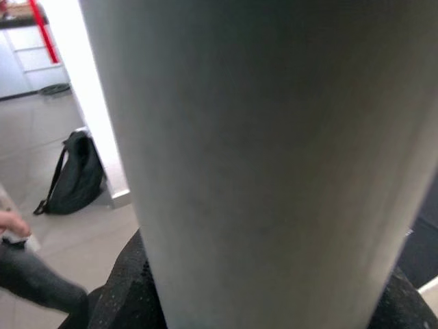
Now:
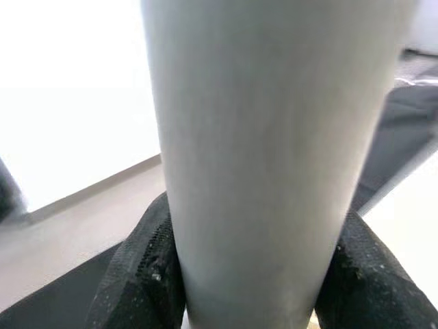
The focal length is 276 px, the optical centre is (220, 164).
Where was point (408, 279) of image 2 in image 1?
out of view
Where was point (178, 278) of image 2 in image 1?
on the gripper
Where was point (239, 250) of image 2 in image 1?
out of view
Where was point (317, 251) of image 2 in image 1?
out of view
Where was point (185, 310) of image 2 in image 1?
out of view
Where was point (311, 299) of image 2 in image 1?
out of view
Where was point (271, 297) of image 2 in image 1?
out of view
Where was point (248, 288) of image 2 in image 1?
out of view
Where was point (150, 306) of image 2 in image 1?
on the gripper
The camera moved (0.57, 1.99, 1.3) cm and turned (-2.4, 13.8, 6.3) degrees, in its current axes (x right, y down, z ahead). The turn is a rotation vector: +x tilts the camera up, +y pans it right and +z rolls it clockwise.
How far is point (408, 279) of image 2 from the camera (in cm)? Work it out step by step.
Match in image 1: out of view, so can't triangulate
Estimated depth ≈ 5.5 cm
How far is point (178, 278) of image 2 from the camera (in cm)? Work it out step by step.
Match in image 1: it moves with the camera, so can't triangulate
Estimated depth ≈ 6.4 cm
